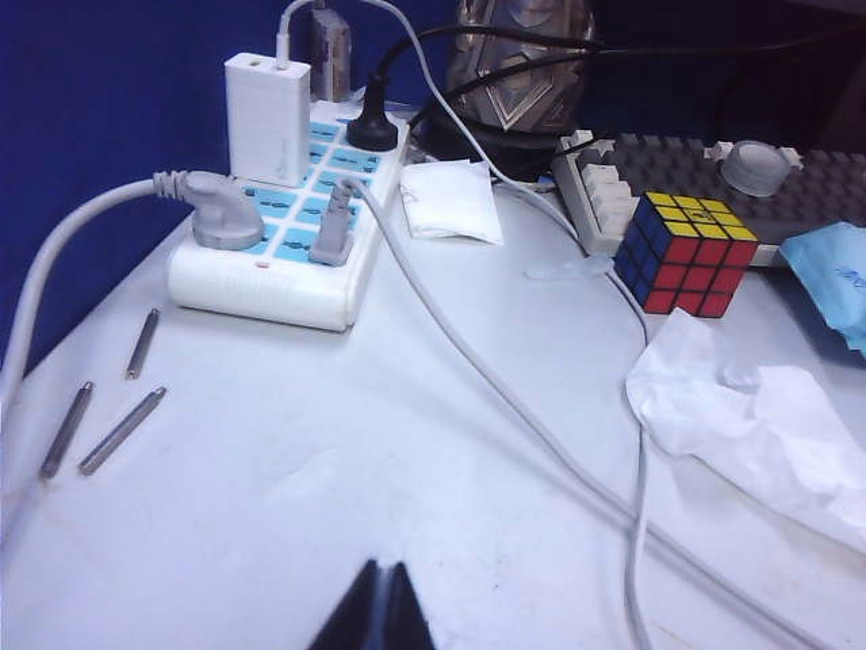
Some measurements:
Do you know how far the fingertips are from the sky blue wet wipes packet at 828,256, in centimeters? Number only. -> 42.6
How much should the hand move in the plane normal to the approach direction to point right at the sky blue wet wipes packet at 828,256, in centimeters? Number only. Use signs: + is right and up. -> (26.4, -8.1)
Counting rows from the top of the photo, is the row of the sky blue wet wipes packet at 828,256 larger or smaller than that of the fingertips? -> smaller
